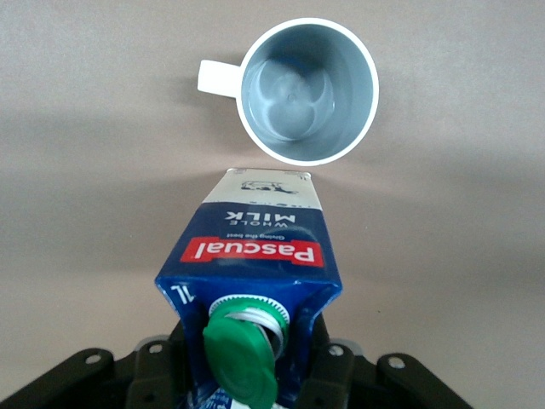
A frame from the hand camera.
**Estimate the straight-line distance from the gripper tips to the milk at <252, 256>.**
Around 0.063 m.

